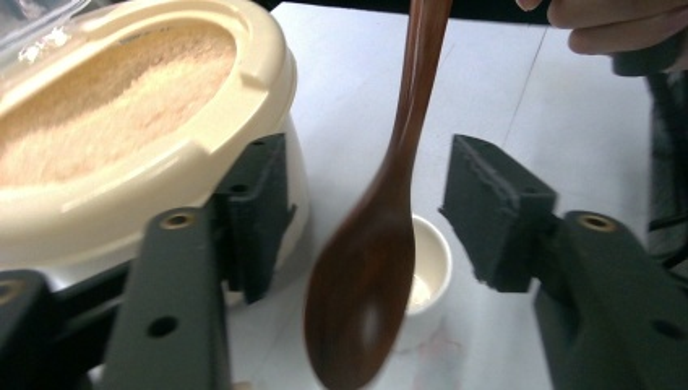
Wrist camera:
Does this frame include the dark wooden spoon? Yes
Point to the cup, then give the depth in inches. (425, 260), 8.6 inches
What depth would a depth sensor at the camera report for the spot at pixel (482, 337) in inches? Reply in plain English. From the viewpoint of this photo, the spot at pixel (482, 337) is 8.6 inches away.
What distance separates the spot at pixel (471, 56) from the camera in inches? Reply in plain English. The spot at pixel (471, 56) sits 16.0 inches from the camera.
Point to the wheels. I'd need a view that shows the wheels, and this one doesn't.
